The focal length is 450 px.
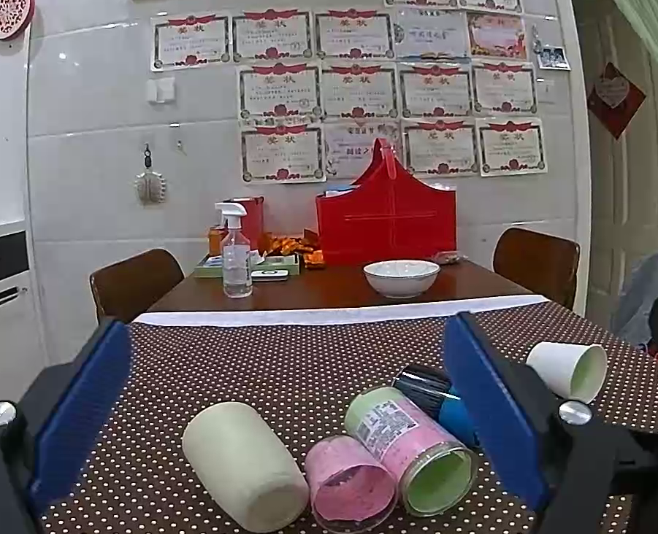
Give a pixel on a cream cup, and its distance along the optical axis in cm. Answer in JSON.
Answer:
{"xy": [245, 465], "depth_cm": 31.3}

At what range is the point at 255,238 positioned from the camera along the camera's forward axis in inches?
55.06

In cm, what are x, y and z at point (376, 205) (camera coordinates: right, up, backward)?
(13.9, 17.7, -129.8)

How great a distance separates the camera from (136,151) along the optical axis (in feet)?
4.653

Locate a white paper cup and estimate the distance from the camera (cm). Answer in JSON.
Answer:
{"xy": [569, 370], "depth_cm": 44.8}

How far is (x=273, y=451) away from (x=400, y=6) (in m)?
1.512

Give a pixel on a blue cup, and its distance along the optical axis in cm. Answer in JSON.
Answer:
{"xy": [434, 403], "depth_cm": 42.9}

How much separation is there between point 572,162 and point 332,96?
0.960 m

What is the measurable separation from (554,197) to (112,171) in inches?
64.12

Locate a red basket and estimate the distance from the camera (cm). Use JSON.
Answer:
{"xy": [387, 224], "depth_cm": 131.2}

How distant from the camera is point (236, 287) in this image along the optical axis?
1.028 metres

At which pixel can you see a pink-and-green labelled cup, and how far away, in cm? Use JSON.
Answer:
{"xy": [416, 450], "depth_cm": 33.0}

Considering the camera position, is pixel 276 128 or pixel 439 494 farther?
pixel 276 128

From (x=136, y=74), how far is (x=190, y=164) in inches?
15.21

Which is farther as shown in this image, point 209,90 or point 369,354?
point 209,90

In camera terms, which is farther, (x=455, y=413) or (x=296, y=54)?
(x=296, y=54)

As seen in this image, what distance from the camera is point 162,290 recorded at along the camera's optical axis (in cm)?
113.7

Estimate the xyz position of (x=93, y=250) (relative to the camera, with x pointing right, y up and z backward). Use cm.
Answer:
(-84.9, 4.0, -147.4)

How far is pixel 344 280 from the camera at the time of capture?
1.157 meters

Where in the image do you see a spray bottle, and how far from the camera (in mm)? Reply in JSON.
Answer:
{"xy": [235, 249], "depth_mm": 1022}

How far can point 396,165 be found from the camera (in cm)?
127.4

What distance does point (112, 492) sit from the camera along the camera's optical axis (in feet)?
1.119

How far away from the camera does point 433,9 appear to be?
4.552 feet
